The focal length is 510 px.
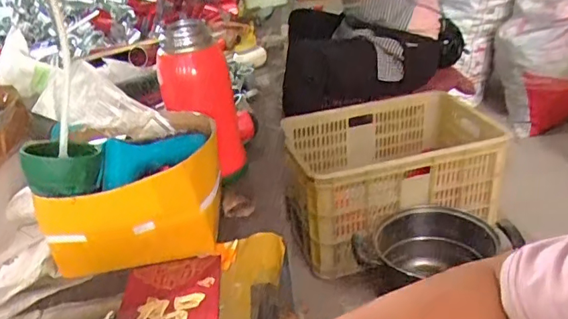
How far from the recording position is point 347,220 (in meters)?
1.24

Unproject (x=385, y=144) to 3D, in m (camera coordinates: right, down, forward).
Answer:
(0.324, -0.048, 1.621)

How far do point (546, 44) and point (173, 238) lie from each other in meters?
1.75

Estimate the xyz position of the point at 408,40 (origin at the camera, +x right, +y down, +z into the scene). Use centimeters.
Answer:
(40.3, -38.3, 163.4)

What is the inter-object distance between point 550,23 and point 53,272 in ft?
6.04

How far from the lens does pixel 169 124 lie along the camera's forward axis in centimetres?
56.8

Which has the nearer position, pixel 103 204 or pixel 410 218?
pixel 103 204

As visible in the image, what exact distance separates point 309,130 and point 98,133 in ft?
3.28

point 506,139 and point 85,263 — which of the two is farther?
point 506,139

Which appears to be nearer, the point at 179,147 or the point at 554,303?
the point at 554,303

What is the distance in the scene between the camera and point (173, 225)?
46.4 cm

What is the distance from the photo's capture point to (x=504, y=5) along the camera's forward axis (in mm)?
1789

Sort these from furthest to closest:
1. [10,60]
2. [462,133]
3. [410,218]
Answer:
[462,133], [410,218], [10,60]

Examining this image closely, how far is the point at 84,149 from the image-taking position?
18.80 inches

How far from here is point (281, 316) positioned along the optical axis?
2.881ft

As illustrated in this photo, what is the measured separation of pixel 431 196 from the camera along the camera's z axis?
1.25 metres

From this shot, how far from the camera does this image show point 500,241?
112.6cm

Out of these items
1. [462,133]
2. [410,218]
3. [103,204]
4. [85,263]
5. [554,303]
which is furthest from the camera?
[462,133]

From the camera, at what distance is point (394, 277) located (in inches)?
43.32

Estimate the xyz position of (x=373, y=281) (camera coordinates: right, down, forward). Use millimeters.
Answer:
(223, 305, 1266)

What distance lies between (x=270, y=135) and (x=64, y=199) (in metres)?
0.34

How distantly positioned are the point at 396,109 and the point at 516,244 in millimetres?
561

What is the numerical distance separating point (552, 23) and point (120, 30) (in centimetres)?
147.9
